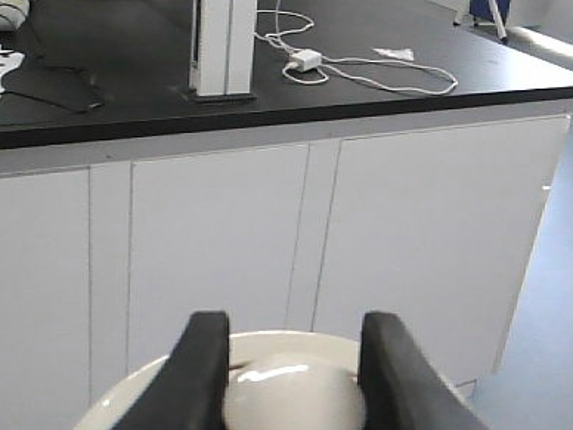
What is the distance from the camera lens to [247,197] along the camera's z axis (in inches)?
44.69

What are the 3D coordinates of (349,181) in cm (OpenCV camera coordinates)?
(10.5, -5.7, 121.5)

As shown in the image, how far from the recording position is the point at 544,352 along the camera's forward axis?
1966 mm

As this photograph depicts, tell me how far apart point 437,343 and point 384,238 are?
0.309 m

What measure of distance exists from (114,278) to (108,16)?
64.7 centimetres

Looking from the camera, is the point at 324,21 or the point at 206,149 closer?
the point at 206,149

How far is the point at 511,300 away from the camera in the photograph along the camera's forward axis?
60.40 inches

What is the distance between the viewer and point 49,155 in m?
0.958

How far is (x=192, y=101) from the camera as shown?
3.525 ft

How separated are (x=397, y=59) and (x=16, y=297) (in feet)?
2.713

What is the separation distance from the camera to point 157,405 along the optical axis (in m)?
0.090

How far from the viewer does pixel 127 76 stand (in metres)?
1.149

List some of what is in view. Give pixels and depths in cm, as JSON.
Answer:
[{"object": "knob", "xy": [291, 415], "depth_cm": 10.0}, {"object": "black-topped bench", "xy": [146, 117], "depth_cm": 100.0}]

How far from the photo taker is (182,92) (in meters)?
1.102

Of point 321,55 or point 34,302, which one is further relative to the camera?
point 321,55

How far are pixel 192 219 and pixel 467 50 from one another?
76.1 cm

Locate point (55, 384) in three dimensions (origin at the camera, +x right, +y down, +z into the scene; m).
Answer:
(-0.349, 0.256, 1.124)

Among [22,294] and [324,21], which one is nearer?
[22,294]
